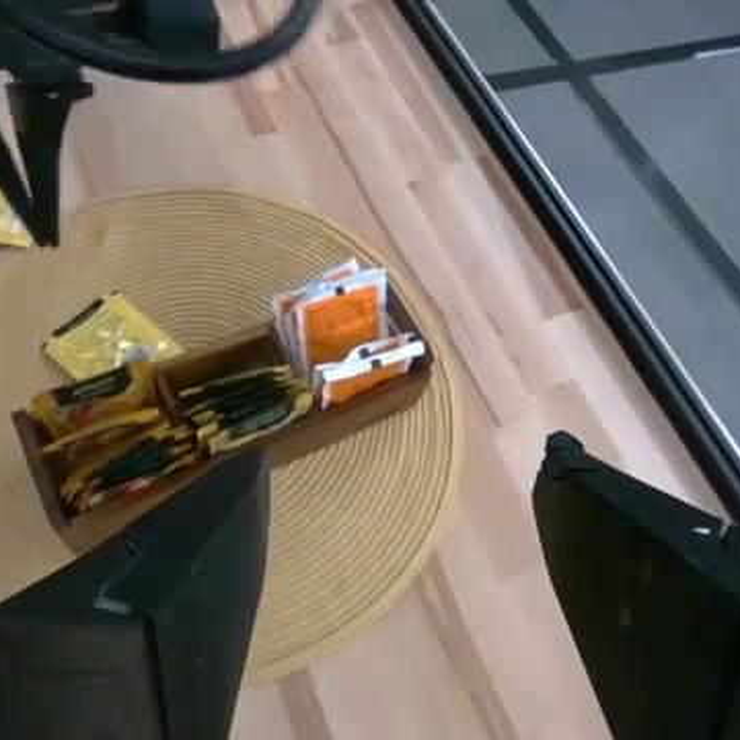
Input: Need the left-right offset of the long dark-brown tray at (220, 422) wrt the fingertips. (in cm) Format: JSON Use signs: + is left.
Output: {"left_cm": 8.3}
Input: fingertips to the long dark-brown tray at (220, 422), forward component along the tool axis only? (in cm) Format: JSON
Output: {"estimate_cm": 24.2}
